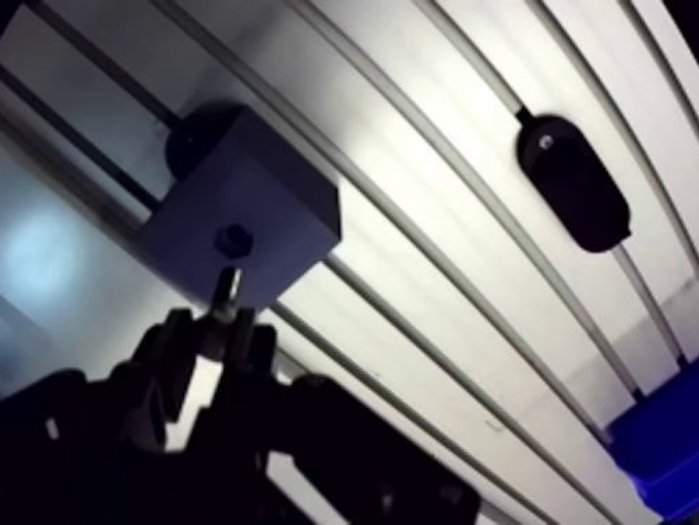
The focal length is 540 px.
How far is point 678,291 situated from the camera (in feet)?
1.184

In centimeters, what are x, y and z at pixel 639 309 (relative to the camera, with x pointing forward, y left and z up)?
(36.7, -22.4, -3.4)

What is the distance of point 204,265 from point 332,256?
0.344 ft

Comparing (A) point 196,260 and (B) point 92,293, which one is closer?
(A) point 196,260

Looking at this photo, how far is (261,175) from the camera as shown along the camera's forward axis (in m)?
0.239

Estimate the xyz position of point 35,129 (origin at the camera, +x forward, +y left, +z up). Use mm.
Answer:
(288, 196, 86)

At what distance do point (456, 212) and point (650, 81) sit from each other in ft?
0.515

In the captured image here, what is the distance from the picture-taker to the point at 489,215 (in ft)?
1.076

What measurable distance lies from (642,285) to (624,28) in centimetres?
19.2

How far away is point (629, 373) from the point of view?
41.1cm

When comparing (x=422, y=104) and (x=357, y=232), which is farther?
(x=357, y=232)

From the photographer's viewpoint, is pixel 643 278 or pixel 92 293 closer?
pixel 92 293

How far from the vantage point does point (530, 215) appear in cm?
32.9

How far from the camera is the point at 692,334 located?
1.255 feet

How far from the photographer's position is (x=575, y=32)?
0.274 metres

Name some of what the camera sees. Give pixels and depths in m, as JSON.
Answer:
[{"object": "blue bin", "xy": [698, 418], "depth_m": 0.364}]

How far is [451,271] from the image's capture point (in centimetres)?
35.4

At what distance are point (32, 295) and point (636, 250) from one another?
43.0 cm
